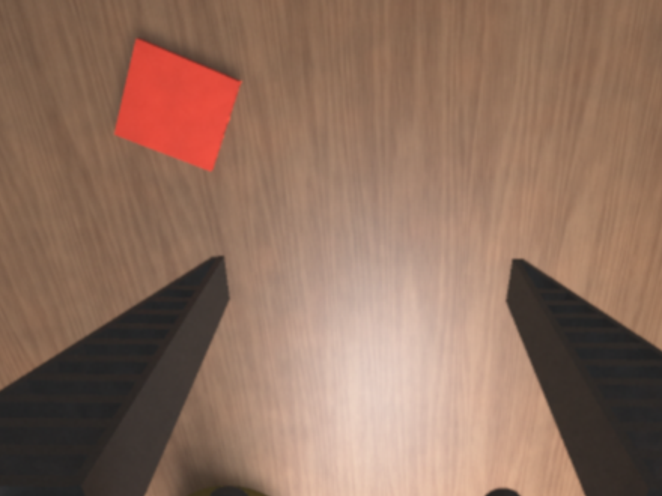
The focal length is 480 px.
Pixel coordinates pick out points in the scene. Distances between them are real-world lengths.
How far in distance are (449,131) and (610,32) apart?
0.087 meters

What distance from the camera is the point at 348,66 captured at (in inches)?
8.72

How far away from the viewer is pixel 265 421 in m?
0.337

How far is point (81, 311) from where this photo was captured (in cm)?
30.0

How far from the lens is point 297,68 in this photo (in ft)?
0.733

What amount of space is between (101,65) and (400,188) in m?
0.157

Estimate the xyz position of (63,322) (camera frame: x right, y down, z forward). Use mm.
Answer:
(-158, 43, 305)

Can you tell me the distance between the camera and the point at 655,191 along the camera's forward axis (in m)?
0.242

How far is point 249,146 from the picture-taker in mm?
244

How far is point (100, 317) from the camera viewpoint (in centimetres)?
30.2

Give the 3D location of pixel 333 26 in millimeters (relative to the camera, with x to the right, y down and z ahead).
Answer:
(1, -103, 213)

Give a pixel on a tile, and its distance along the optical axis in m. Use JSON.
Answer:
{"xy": [175, 105], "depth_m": 0.232}

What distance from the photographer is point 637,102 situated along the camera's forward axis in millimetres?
220
